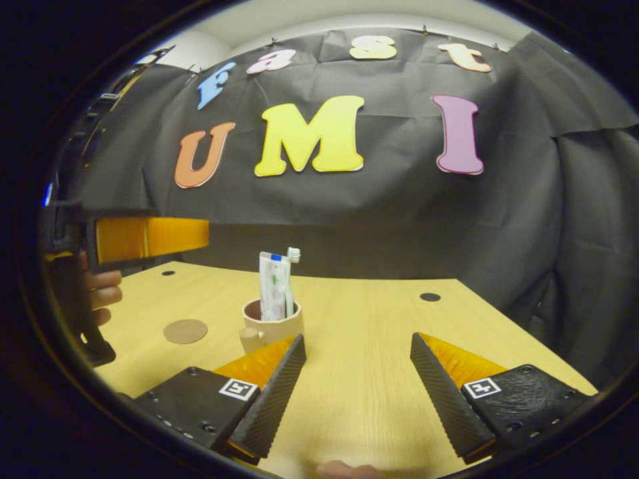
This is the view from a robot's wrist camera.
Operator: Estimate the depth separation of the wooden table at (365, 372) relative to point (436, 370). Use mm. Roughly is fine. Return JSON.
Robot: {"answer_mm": 156}
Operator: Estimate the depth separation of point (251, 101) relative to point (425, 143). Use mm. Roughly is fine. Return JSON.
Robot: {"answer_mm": 145}
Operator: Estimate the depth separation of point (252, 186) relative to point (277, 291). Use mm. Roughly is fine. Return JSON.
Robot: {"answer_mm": 413}
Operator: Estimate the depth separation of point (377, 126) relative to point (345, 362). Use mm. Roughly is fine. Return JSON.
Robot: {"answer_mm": 278}
